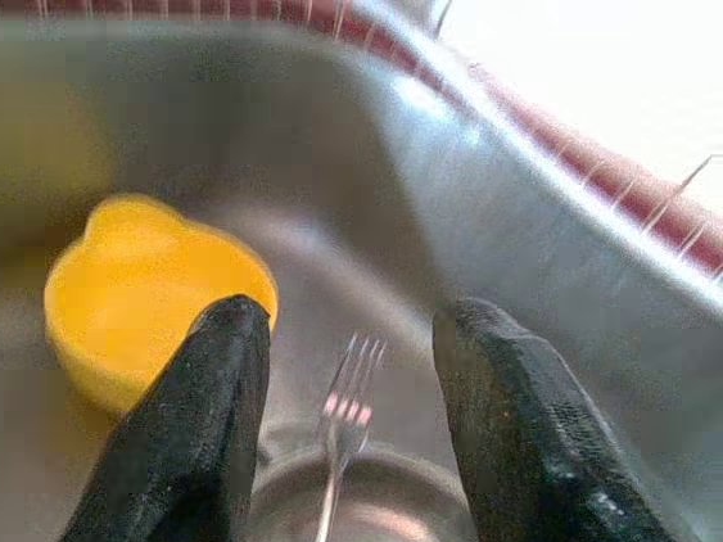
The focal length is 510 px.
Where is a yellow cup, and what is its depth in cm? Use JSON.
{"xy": [139, 294], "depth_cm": 26.9}
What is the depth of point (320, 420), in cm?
27.4
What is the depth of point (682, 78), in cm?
28.6
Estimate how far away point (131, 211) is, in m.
0.274
